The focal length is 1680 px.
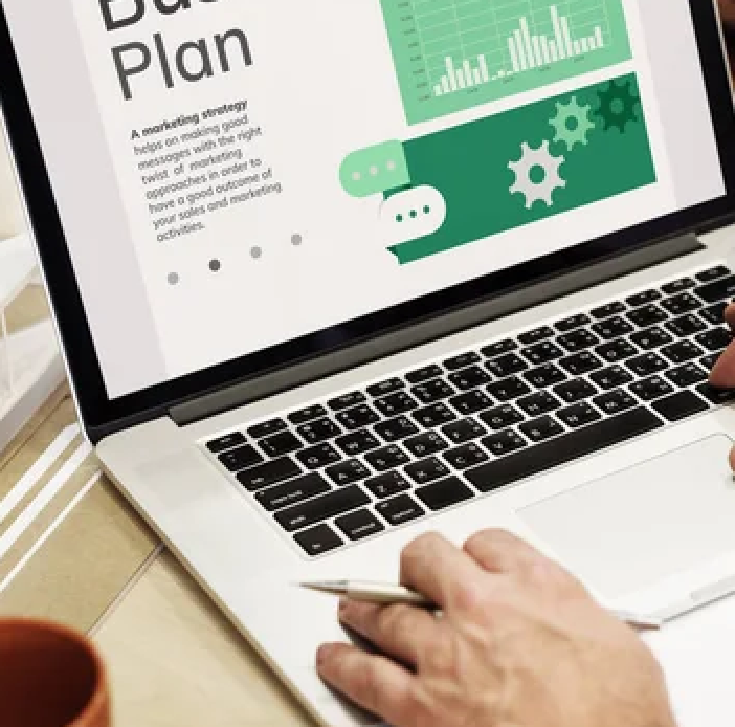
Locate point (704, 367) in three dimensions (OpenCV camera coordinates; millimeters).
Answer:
(190, 3, 941)

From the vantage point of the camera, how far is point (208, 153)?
3.04 feet

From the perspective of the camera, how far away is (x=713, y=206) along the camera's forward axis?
106cm

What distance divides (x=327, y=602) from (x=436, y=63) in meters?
0.34

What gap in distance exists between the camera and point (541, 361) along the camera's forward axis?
3.14ft

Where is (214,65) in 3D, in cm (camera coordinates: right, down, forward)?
(-8, -16, 93)

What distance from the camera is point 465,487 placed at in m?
0.87

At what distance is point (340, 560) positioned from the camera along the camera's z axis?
831 millimetres

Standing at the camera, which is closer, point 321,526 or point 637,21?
point 321,526

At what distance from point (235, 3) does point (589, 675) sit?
43 cm

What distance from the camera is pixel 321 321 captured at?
96 centimetres

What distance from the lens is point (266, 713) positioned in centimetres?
78

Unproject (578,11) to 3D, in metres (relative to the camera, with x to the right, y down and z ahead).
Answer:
(0.13, -0.21, 1.00)

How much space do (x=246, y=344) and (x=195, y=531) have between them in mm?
129

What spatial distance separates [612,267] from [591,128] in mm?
86

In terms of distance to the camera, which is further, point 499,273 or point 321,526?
point 499,273

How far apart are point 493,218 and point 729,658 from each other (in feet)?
1.10

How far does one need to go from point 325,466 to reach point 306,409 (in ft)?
0.18

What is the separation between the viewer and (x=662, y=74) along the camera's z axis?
3.38 ft

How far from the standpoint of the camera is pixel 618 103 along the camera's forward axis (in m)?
1.02
